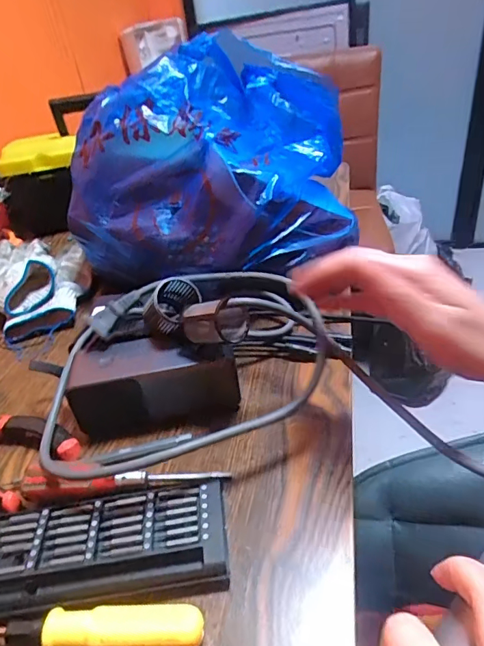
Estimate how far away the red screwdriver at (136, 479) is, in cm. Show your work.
Opposite edges: (24, 478), (232, 478)
Physical size across the view: about 14.2 cm
Size in the image = 232 - 24 = 208 px
Focal length: about 470 px
Depth = focal length * physical size / size in the image = 470 * 14.2 / 208 = 32.1 cm
